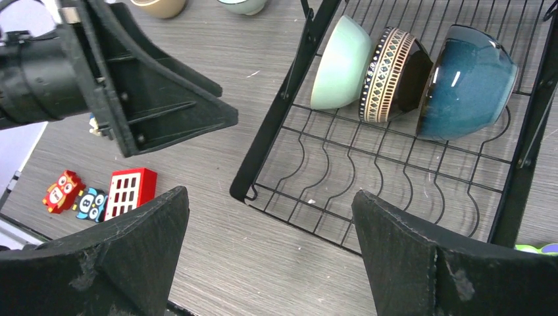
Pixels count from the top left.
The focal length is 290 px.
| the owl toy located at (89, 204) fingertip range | 17.6 inches |
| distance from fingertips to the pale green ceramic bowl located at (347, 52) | 9.0 inches |
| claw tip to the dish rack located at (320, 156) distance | 10.2 inches |
